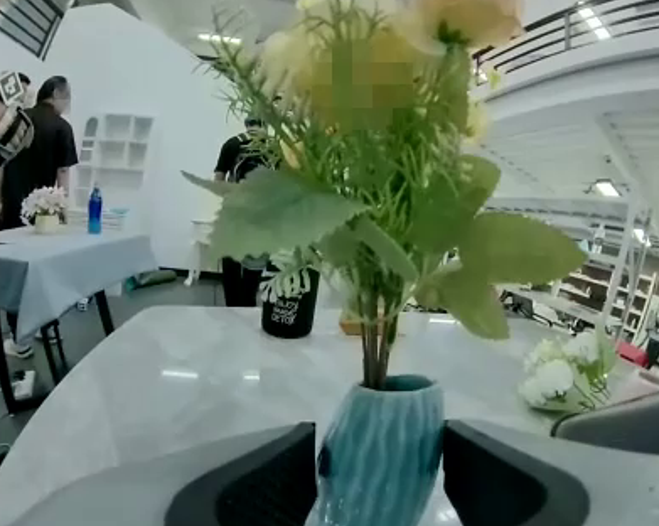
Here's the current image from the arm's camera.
Q1. Find the depth of the vase near (380, 464). A rough figure will do. Reply in plain English.
A1. The vase near (380, 464) appears at a camera distance of 8 centimetres.

Q2. Quick one: depth of pixel (209, 437)? A rough figure will do. Reply in plain English.
A2. Pixel (209, 437) lies at roughly 18 centimetres from the camera.

Q3. Out of pixel (536, 103) and pixel (599, 440), which one is the farther away? Reply in plain English.
A3. Between pixel (536, 103) and pixel (599, 440), the object deeper in the scene is pixel (536, 103).

Q4. For this image, determine the depth of pixel (536, 338). A rough figure will do. Reply in plain English.
A4. The estimated depth of pixel (536, 338) from the camera is 53 centimetres.

